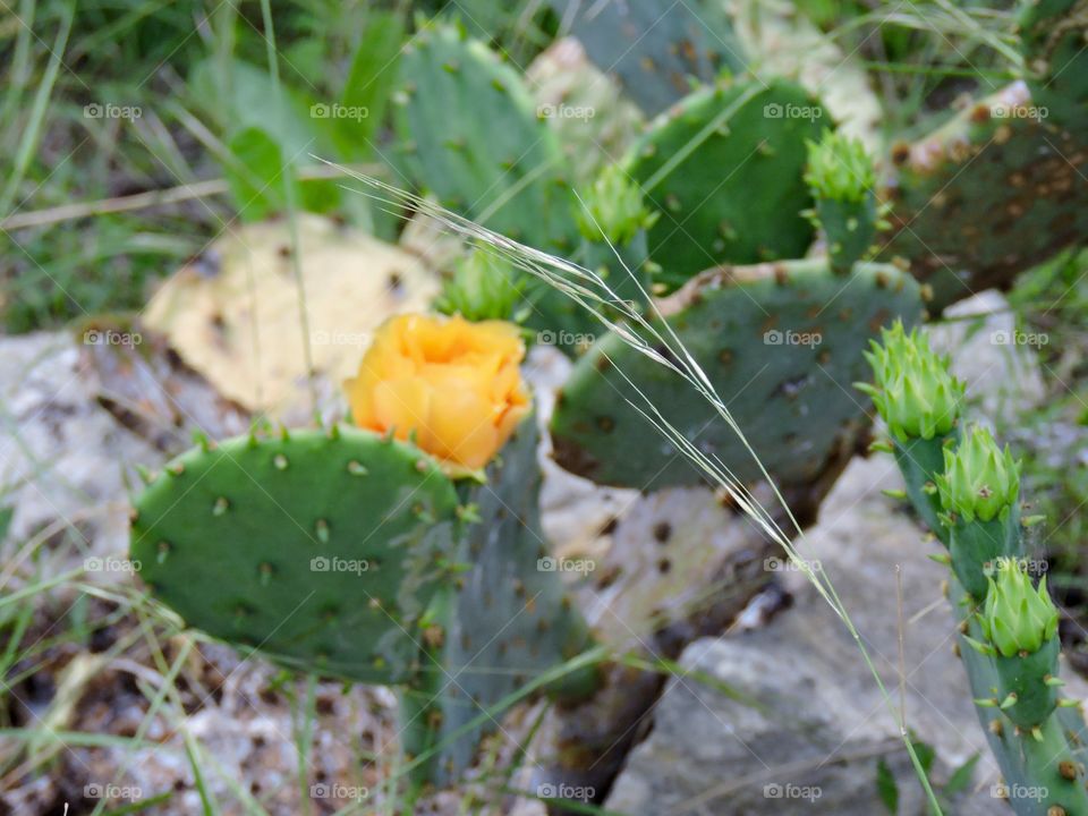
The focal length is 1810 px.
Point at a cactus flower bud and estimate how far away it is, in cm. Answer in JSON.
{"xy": [442, 385], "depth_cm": 64.1}
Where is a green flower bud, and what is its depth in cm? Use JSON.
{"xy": [912, 385], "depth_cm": 56.6}
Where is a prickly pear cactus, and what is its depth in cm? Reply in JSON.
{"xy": [746, 363], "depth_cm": 69.5}
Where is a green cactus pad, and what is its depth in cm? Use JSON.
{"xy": [503, 603], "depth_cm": 72.7}
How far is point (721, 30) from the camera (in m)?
0.88
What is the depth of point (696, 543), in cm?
81.9
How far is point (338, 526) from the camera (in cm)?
62.6
